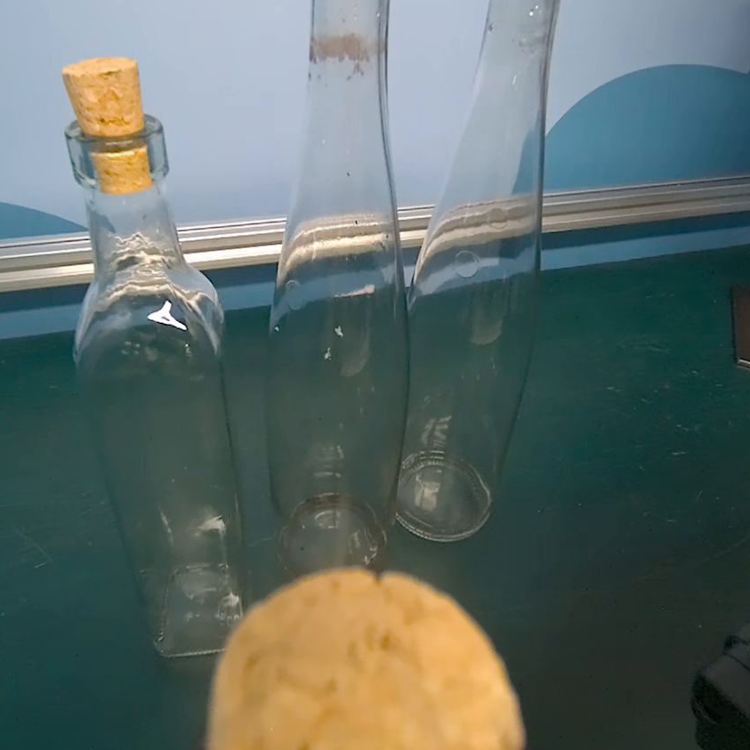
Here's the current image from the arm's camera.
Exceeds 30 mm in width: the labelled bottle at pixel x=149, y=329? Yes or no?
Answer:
yes
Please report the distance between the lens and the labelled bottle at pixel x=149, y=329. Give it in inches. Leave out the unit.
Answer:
8.1
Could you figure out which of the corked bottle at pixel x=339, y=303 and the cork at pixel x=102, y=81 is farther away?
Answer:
corked bottle
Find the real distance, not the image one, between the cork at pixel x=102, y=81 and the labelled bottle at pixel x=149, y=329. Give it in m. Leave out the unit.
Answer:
0.075
